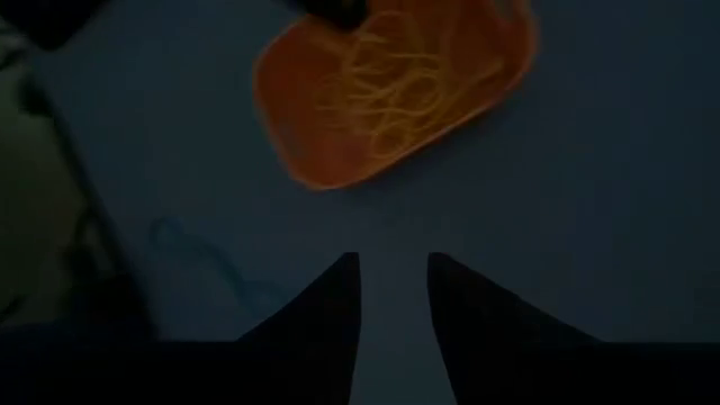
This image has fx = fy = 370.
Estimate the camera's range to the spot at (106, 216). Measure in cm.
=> 35.0 centimeters
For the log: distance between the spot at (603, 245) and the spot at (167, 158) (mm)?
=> 350 millimeters
